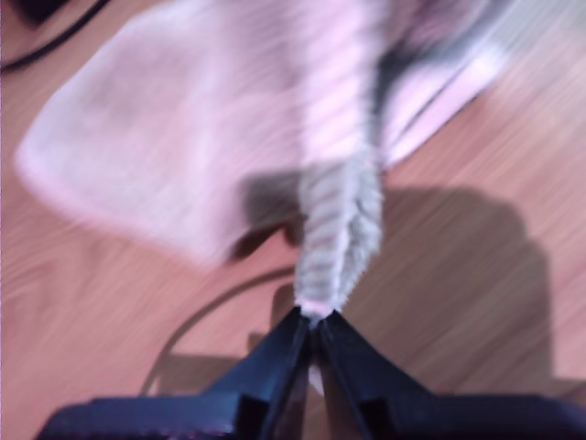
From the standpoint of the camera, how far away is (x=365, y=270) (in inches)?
6.50

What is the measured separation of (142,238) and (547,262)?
0.569 ft

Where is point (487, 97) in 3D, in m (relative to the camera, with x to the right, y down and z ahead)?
(0.078, -0.053, 0.173)

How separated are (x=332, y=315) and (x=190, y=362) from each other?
87mm

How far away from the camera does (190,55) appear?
0.187m

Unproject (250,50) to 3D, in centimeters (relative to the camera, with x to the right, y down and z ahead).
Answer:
(-2.1, -7.5, 17.9)

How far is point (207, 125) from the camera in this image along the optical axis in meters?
0.177

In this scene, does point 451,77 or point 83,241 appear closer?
point 451,77

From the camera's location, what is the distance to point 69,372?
19.2 cm

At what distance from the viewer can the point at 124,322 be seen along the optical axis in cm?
19.2

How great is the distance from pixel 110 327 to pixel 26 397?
0.174 ft

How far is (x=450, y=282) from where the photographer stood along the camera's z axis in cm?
15.5

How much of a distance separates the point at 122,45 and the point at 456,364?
19.8cm

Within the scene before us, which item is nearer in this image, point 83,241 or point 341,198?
point 341,198

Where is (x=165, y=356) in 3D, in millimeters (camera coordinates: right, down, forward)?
(-58, 57, 181)

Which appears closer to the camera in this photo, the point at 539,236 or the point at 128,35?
the point at 539,236

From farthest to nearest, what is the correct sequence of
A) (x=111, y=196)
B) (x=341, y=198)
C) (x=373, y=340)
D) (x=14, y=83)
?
(x=14, y=83)
(x=111, y=196)
(x=373, y=340)
(x=341, y=198)

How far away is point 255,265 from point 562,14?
0.556ft

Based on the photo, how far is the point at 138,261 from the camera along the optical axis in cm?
19.9

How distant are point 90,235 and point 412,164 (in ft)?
0.531

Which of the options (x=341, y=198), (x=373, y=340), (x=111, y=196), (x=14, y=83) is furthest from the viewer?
(x=14, y=83)

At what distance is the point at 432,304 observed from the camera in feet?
0.507

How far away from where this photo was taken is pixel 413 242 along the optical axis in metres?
0.163
